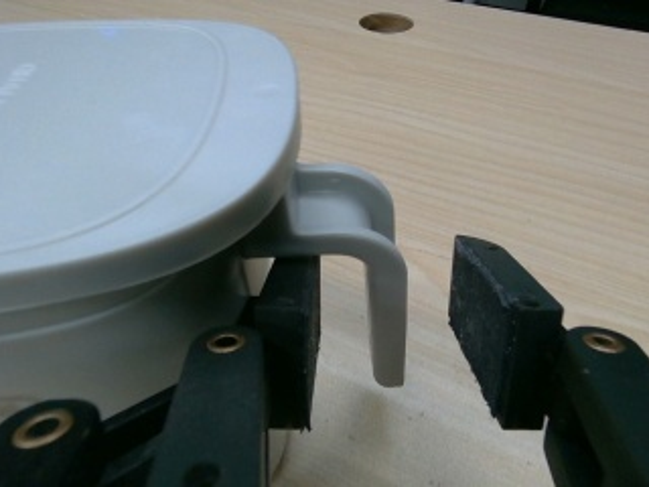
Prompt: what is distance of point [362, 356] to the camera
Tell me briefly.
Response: Seen from the camera, point [362, 356] lies at a depth of 17 cm.

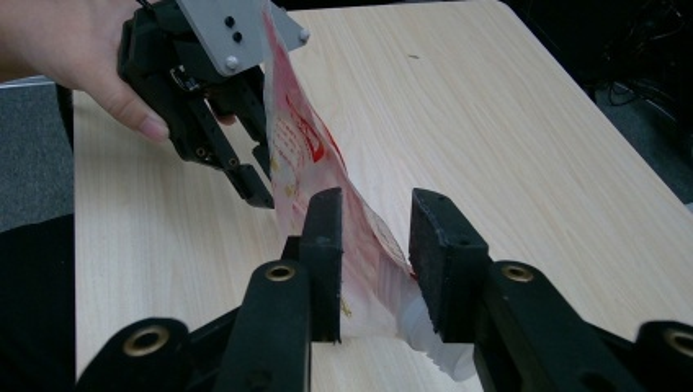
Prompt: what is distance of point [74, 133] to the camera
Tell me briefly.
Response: Seen from the camera, point [74, 133] lies at a depth of 32 cm.

